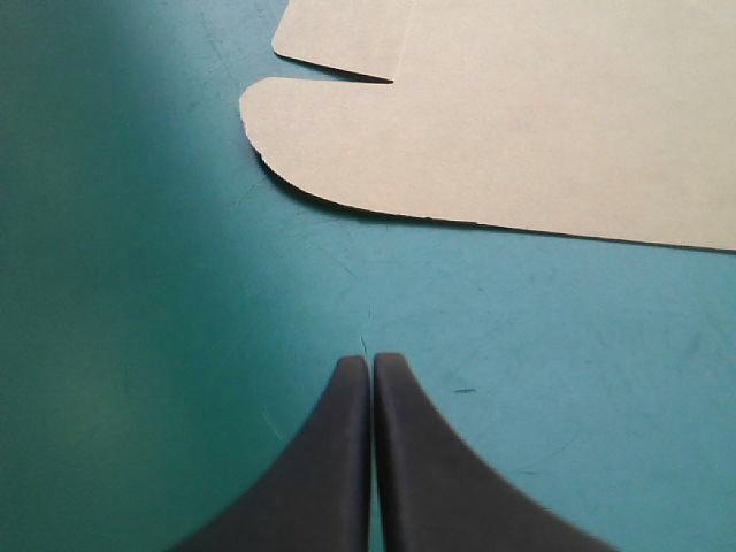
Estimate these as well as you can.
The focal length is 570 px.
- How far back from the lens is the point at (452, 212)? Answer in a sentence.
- In this image, the depth of the point at (452, 212) is roughly 30.4 cm.
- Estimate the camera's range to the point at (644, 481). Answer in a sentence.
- Measured from the camera, the point at (644, 481) is 22.4 cm away.
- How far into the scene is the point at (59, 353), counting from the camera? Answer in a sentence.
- From where the picture was taken, the point at (59, 353) is about 28.4 cm away.
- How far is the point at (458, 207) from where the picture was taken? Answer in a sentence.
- From the look of it, the point at (458, 207) is 30.5 cm from the camera.
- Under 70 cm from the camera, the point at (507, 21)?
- yes
